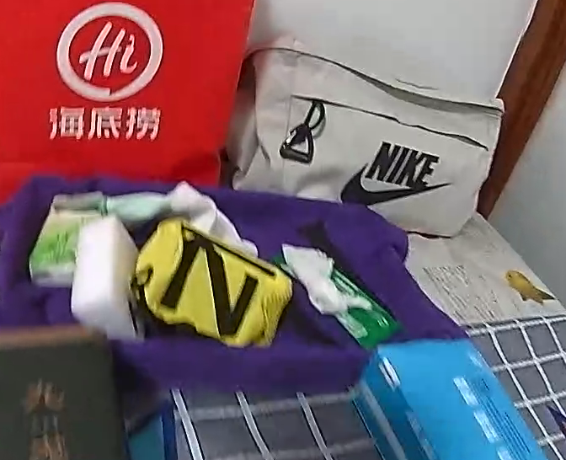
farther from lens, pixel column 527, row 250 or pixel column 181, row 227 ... pixel column 527, row 250
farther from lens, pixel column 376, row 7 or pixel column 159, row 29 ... pixel column 376, row 7
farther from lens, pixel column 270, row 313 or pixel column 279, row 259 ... pixel column 279, row 259
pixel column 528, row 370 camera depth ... 17.1 in
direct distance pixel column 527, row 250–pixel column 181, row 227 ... 25.2 in
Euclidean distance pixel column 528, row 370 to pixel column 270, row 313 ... 10.2 in
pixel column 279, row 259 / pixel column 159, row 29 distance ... 8.8 in
